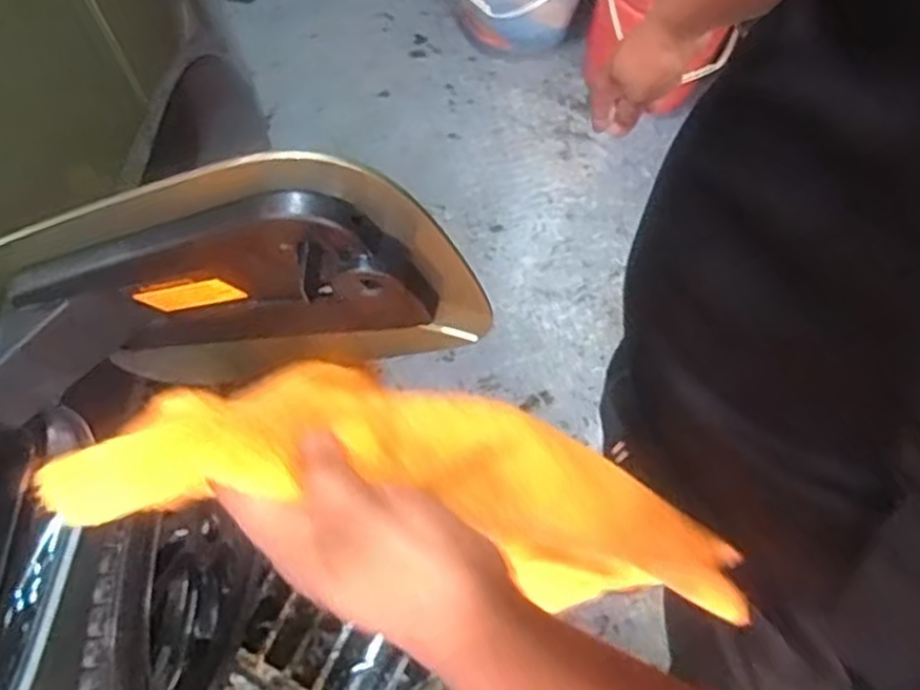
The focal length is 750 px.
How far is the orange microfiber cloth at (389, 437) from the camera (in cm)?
39.5
